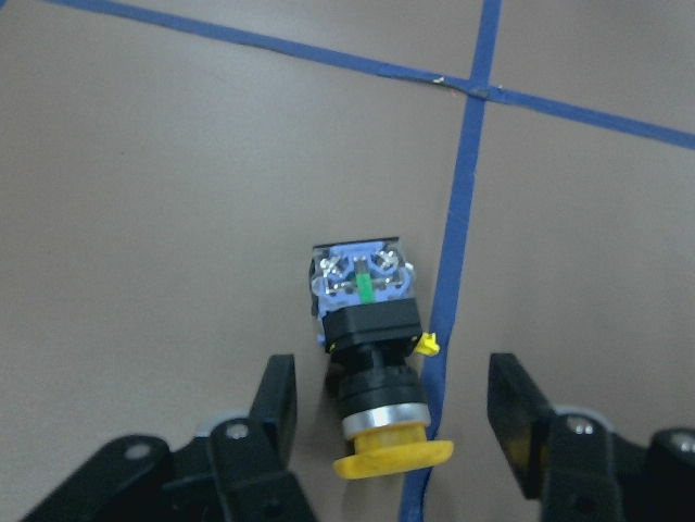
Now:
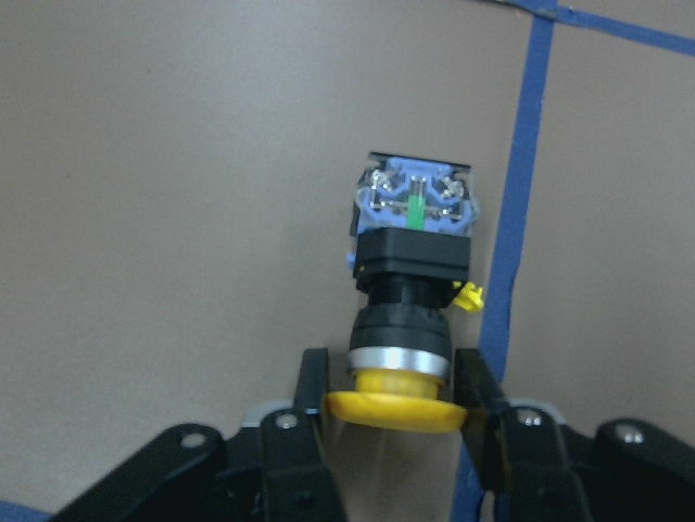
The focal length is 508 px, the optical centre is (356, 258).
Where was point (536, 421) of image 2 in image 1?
on the gripper
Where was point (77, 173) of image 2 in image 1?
[58, 248]
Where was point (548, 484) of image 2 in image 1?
on the gripper
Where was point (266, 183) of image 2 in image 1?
[229, 253]
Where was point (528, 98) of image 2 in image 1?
[462, 170]
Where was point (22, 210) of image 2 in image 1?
[8, 284]
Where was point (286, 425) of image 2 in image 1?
on the gripper
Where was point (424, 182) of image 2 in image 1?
[364, 260]
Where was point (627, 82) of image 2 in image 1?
[549, 154]
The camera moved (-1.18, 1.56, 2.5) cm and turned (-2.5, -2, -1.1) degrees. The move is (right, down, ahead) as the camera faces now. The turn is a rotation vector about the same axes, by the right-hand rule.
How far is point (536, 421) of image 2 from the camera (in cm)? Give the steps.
Same point in image 1: it moves with the camera, so can't triangulate
Depth by eye ≈ 10.9 cm
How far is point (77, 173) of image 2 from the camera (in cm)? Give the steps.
Same point in image 1: (58, 248)
Lens distortion: small
With the camera's turn undone = (58, 248) rotated by (2.5, 2, 1.1) degrees = (81, 221)
Shift in y = 221 − 173 = 48 px
Pixels from centre = 221 − 258 = -37 px
Depth = (focal length × move down − pixels from centre × move ahead) ÷ shift = (508 × 1.56 − (-37) × 2.5) ÷ 48 = (792.48 − (-92.5)) ÷ 48 = 884.98 ÷ 48 = 18.4 cm
